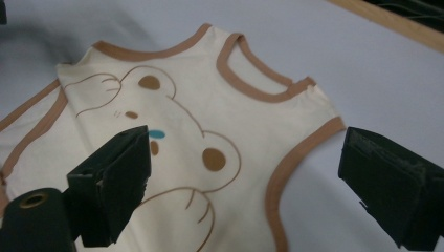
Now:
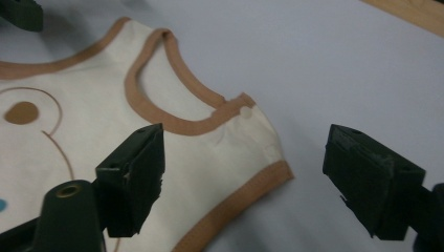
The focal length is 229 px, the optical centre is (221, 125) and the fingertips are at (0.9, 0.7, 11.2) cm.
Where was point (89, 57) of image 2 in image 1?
[185, 49]
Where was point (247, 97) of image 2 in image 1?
[311, 79]
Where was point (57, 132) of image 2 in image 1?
[176, 96]
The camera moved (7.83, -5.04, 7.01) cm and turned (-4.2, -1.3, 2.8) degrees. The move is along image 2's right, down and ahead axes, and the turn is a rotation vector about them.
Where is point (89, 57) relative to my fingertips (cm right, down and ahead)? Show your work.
In image 1: (185, 49)
Lens distortion: small
With the camera's turn undone = (185, 49) rotated by (4.2, 1.3, -2.8) degrees = (185, 32)
Shift in x = 185 - 89 = 96 px
Pixels from centre = 185 - 221 = -36 px
Depth = (focal length * move right - pixels from centre * move ahead) / shift = (229 * 7.83 - (-36) * 7.01) / 96 = (1793.07 - (-252.36)) / 96 = 2045.43 / 96 = 21.3 cm
Right of the camera ~ -12.5 cm
Down from the camera ~ -6.4 cm
From the fingertips = (right, down, depth) - fingertips = (-12.5, -6.4, 21.3) - (0.9, 0.7, 11.2) = (-13.4, -7.1, 10.1) cm
If I closed now, would that point be between the fingertips? no
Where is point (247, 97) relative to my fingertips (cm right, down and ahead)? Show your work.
In image 1: (311, 79)
Lens distortion: small
With the camera's turn undone = (311, 79) rotated by (4.2, 1.3, -2.8) degrees = (316, 56)
Shift in x = 316 - 247 = 69 px
Pixels from centre = 316 - 221 = 95 px
Depth = (focal length * move right - pixels from centre * move ahead) / shift = (229 * 7.83 - 95 * 7.01) / 69 = (1793.07 - 665.95) / 69 = 1127.12 / 69 = 16.3 cm
Right of the camera = (x - centre x) * depth / focal length = (247 - 221) * 16.3 / 229 = 1.9 cm
Down from the camera = (y - centre y) * depth / focal length = (97 - 125) * 16.3 / 229 = -2.0 cm
From the fingertips = (right, down, depth) - fingertips = (1.9, -2.0, 16.3) - (0.9, 0.7, 11.2) = (1.0, -2.7, 5.1) cm
If I closed now, would that point be between the fingertips? no
